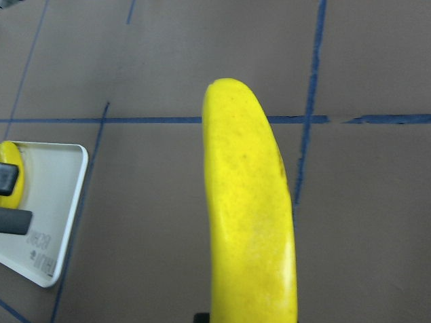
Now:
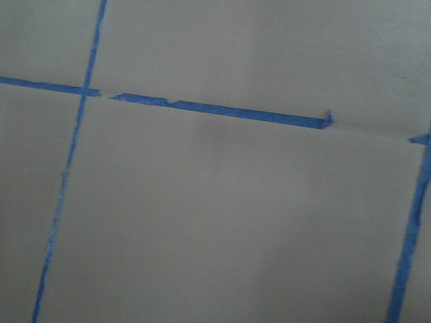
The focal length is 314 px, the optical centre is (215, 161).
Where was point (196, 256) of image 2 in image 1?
out of view
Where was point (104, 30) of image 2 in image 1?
[328, 56]
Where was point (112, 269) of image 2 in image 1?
out of view
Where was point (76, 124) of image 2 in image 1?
[301, 155]
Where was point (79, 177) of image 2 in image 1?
[313, 214]
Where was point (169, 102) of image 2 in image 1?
out of view
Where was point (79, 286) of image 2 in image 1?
out of view
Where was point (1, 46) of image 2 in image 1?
[198, 89]
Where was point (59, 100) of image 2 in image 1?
[275, 132]
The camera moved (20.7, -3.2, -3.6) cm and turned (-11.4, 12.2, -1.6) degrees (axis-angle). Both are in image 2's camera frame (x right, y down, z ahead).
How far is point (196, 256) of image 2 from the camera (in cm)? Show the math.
In image 1: out of view, so can't triangulate
Estimated depth ≈ 34.2 cm
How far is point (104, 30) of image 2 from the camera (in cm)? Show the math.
In image 1: (328, 56)
Lens distortion: small
Corrected for the turn = (328, 56) rotated by (11.4, -12.2, 1.6) degrees = (267, -9)
Shift in x = 267 − 104 = 163 px
Pixels from centre = 267 − 215 = 52 px
Depth = (focal length × move right − pixels from centre × move ahead) ÷ shift = (314 × 20.7 − 52 × (-3.6)) ÷ 163 = (6499.8 − (-187.2)) ÷ 163 = 6687 ÷ 163 = 41.0 cm
